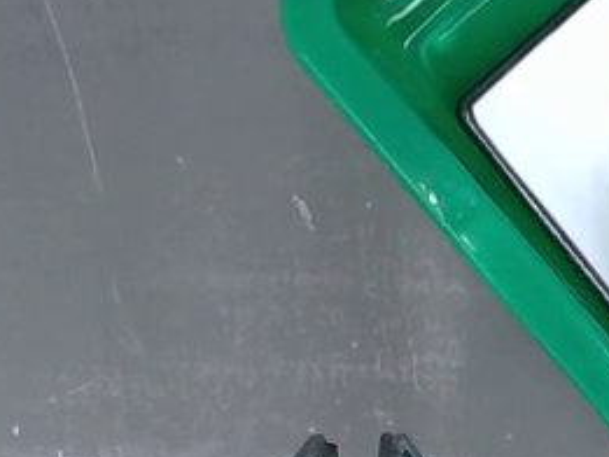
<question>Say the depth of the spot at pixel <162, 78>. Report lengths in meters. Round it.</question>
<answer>0.26 meters</answer>
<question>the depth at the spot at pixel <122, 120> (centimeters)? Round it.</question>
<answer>27 centimeters</answer>
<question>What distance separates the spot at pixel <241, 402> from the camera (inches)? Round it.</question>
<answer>10 inches</answer>
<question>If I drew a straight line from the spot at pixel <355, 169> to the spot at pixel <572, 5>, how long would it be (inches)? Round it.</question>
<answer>3 inches</answer>
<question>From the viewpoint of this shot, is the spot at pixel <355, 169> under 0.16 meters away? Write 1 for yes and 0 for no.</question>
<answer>0</answer>
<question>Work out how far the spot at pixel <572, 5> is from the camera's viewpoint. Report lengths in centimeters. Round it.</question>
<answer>21 centimeters</answer>
